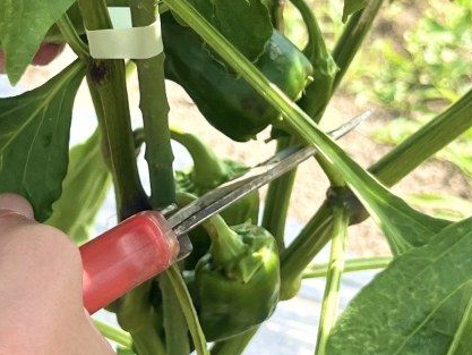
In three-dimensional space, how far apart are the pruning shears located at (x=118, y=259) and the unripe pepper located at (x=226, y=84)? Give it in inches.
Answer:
About 2.8 in
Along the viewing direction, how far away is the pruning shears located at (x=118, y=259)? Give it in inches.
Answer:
About 18.5 in
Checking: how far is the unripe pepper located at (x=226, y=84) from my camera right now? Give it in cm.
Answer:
About 49.9 cm
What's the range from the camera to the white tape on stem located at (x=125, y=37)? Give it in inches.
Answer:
About 17.5 in
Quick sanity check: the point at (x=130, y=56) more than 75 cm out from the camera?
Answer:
No
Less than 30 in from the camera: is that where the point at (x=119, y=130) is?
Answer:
Yes
